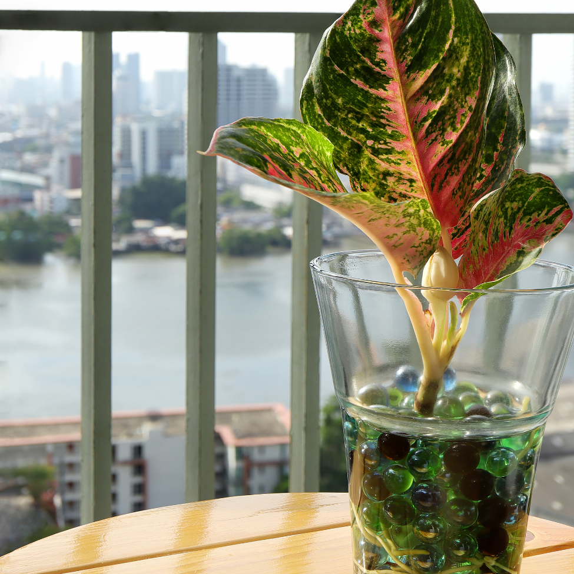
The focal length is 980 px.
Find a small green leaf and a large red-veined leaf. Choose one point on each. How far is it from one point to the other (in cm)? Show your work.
Small green leaf: pixel (324, 185), depth ≈ 40.7 cm
Large red-veined leaf: pixel (405, 87), depth ≈ 39.7 cm
Offset across the image ≈ 5.1 cm
Depth offset = 40.7 - 39.7 = 1.0 cm
Straight-line distance = √(offset across the image² + depth offset²) = √(5.1² + 1.0²) = 5.2 cm
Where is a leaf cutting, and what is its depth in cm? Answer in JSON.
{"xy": [415, 149], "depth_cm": 40.5}
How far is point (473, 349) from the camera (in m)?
0.40
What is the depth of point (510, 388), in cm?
40.5
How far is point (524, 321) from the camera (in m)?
0.40
